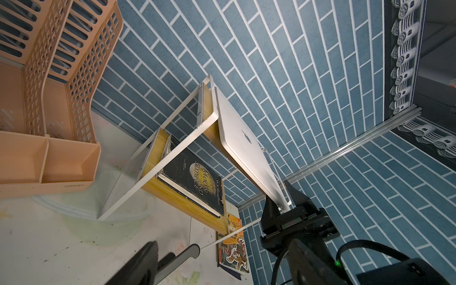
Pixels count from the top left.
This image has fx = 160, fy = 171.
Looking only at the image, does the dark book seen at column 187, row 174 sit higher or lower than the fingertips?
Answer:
Higher
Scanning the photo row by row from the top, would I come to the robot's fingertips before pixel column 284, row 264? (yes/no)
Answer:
Yes
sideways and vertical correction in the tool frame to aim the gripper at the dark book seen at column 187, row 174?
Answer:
Left by 3.6 in, down by 5.8 in
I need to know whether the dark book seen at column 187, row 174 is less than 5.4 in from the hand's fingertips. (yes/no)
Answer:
No
